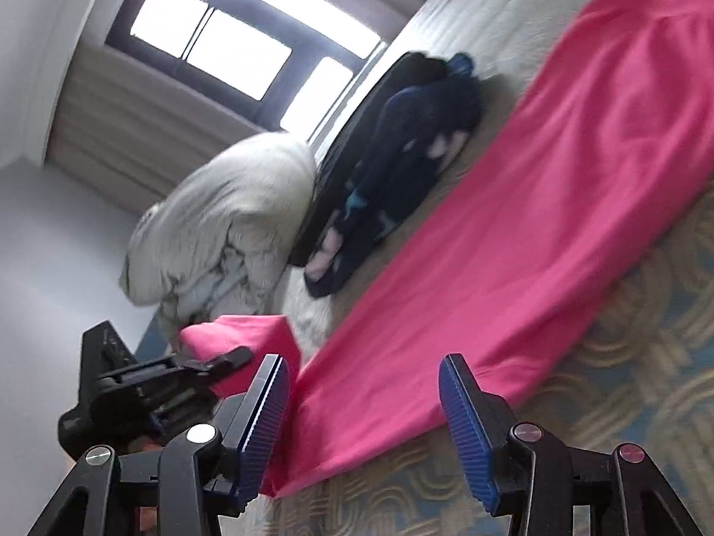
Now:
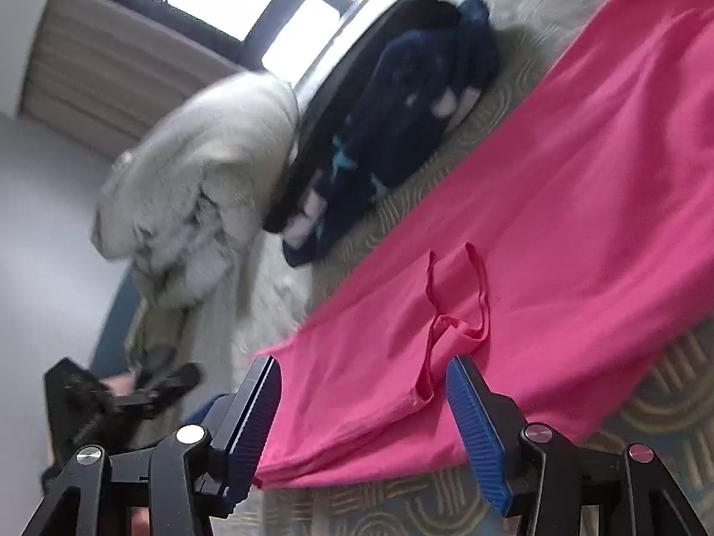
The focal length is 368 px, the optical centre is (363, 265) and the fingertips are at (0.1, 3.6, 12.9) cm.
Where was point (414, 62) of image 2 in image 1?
[411, 113]
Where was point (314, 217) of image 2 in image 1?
[332, 251]
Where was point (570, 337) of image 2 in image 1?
[528, 301]
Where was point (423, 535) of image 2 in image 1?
[424, 499]
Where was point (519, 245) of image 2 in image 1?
[493, 246]
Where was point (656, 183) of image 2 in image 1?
[591, 176]
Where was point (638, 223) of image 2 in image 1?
[577, 209]
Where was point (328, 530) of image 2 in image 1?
[341, 516]
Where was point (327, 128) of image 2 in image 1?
[341, 175]
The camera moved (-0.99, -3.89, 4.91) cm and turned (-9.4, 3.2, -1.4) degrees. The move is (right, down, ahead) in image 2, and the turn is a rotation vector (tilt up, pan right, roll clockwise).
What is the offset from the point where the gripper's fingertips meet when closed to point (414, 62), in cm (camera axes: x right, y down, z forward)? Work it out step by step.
Match in image 1: (411, 113)
Lens distortion: too large to triangulate
Depth by eye ≈ 26.2 cm
Right of the camera ≈ 4.1 cm
Down from the camera ≈ -16.3 cm
Offset = (right, down, depth) - fingertips = (4.1, -16.3, 26.2) - (0.1, 3.6, 12.9) = (4.0, -19.9, 13.3) cm
Between the fingers? no
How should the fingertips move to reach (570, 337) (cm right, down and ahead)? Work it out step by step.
Match in image 1: (528, 301)
Lens distortion: large, but it mostly cancels out here
With the camera's turn undone = (528, 301) rotated by (9.4, -3.2, 1.4) degrees = (503, 244)
Disparity in y = 244 - 337 = -93 px
Pixels from centre = 244 - 265 = -21 px
Depth = (focal length · move down - pixels from centre · move ahead) / disparity = (368 · (-3.89) - (-21) · 4.91) / (-93) = (-1431.52 - (-103.11)) / (-93) = -1328.41 / (-93) = 14.3 cm
Right of the camera ≈ 9.2 cm
Down from the camera ≈ 3.2 cm
Offset = (right, down, depth) - fingertips = (9.2, 3.2, 14.3) - (0.1, 3.6, 12.9) = (9.1, -0.4, 1.4) cm
Between the fingers? no
